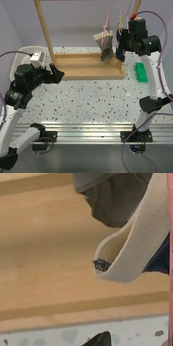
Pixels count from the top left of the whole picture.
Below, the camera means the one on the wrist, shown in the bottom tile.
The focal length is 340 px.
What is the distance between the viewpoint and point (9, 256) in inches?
23.37

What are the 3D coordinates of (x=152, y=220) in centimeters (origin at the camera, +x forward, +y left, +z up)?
(16.2, -3.1, 1.9)

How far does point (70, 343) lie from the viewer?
541 mm

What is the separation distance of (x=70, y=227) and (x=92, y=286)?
0.330 feet

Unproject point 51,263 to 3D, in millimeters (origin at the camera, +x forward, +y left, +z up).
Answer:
(567, 54, -8)

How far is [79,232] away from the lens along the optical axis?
0.560 meters

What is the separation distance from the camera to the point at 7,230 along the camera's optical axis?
60.2 centimetres

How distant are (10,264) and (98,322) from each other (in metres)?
0.173

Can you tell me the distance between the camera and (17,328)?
51.7 cm

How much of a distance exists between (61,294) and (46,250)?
0.251ft

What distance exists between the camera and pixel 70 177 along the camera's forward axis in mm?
555

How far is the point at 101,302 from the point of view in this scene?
529 millimetres

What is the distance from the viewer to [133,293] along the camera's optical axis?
514 millimetres

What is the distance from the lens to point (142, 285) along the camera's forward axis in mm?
512

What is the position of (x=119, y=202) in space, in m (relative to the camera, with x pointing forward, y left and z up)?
(0.426, -0.040, 0.069)
